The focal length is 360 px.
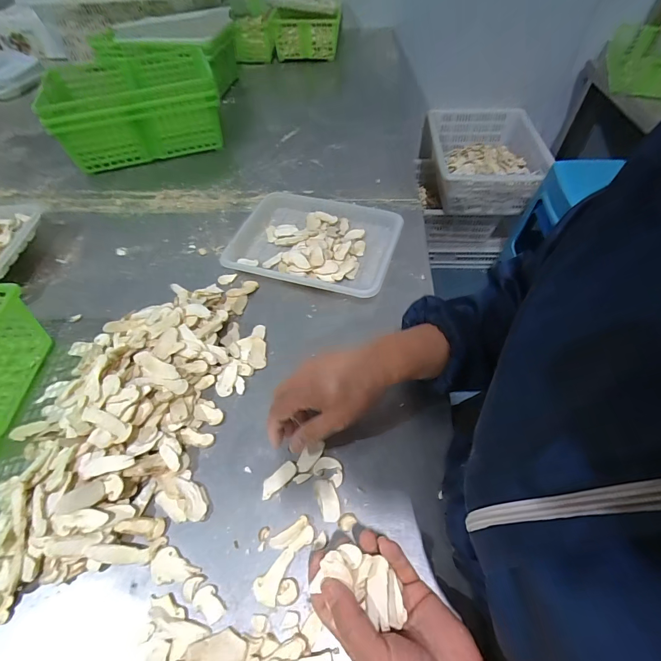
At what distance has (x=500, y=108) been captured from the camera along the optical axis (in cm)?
163.8

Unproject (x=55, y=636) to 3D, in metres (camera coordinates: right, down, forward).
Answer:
(-0.251, 0.279, 0.326)

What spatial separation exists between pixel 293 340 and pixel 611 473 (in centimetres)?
38.8

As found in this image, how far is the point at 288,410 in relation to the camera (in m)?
0.367

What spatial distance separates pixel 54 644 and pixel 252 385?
11.61 inches

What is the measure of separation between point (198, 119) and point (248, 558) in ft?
2.770

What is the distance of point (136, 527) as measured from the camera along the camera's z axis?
1.175 feet

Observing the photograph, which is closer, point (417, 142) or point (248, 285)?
point (248, 285)

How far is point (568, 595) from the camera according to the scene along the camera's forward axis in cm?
16.8

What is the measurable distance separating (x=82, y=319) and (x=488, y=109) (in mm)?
1832

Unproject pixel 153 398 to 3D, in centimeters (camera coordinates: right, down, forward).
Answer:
(-20.9, 8.0, 42.2)

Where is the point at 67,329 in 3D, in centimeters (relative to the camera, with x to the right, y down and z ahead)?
(-40.2, -0.1, 54.5)

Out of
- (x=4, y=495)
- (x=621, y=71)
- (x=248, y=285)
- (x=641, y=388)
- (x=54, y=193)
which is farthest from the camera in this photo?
(x=621, y=71)

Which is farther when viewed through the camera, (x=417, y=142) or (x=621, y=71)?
(x=417, y=142)

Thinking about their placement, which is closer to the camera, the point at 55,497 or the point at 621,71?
the point at 55,497

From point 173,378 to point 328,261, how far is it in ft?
0.925

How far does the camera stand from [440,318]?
1.234 ft

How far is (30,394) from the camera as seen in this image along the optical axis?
18.83 inches

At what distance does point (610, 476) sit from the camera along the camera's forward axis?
169 millimetres

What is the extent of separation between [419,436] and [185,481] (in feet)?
0.873

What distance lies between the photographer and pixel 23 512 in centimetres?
34.9

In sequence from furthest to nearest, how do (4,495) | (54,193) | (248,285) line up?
(54,193) > (248,285) > (4,495)

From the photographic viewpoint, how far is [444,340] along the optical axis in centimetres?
36.8
